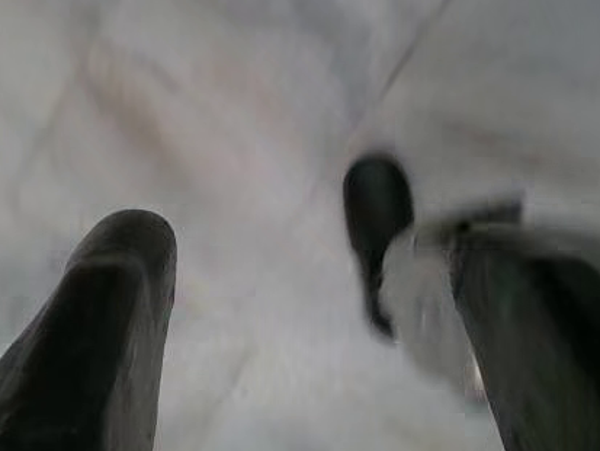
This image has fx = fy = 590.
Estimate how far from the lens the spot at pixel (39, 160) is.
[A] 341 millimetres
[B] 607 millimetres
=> B
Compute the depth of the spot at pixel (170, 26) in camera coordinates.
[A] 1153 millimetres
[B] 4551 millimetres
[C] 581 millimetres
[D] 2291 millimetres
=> C
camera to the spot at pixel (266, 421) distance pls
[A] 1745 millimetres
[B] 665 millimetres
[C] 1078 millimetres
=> B
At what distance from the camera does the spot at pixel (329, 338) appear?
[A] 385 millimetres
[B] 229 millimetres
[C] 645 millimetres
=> C
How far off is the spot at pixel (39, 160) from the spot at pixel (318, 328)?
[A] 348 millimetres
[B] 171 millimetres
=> A
